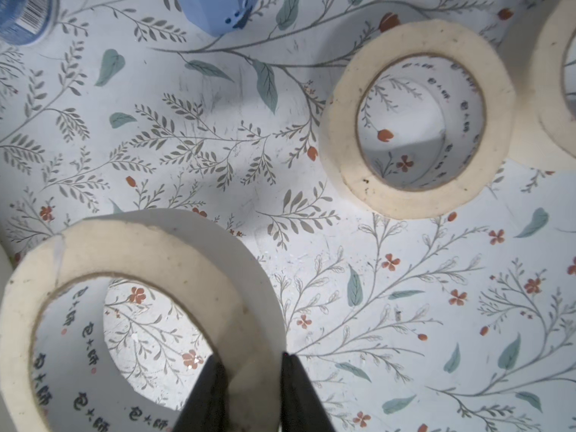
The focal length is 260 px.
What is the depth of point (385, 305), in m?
0.220
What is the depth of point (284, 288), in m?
0.225
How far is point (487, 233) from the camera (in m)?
0.207
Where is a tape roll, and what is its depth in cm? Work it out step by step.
Pixel: (440, 48)
Edges: (341, 78), (501, 161)
Size in the image = √((501 - 341)² + (161 - 78)²) = 180 px
Real size ≈ 11.8 cm
Distance = focal length · real size / size in the image = 260 · 11.8 / 180 = 17.0 cm
